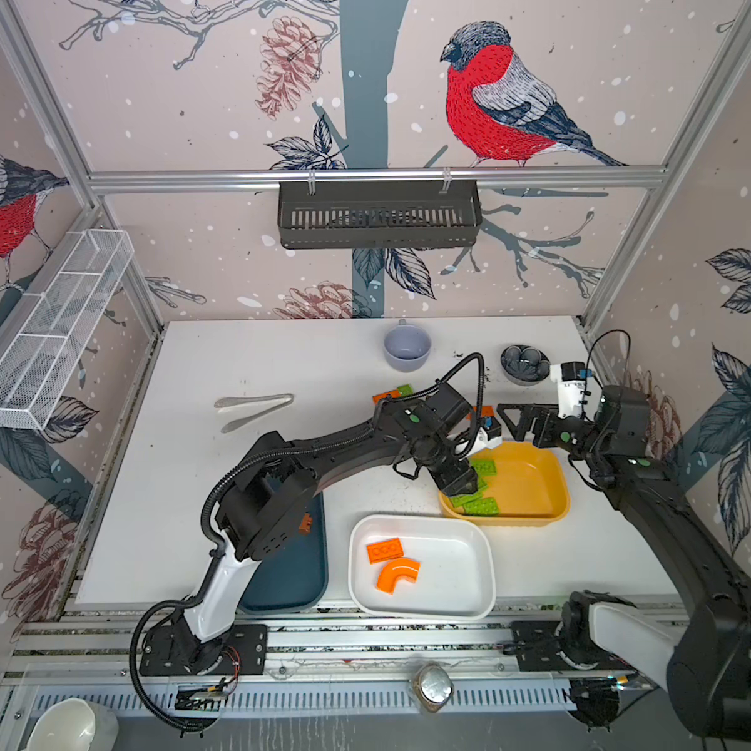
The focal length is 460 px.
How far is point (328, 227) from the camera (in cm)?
108.3
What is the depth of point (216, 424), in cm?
104.1
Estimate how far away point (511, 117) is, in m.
0.91
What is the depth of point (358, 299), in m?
1.25
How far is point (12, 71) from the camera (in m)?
0.79
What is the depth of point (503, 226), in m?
1.08
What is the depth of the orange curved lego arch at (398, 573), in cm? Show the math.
Endpoints: (376, 582), (421, 564)
Physical size ≈ 8.9 cm
Size in the image = √((421 - 376)² + (582 - 564)²) = 48 px
Depth = focal length × physical size / size in the image = 460 × 8.9 / 48 = 85.3 cm
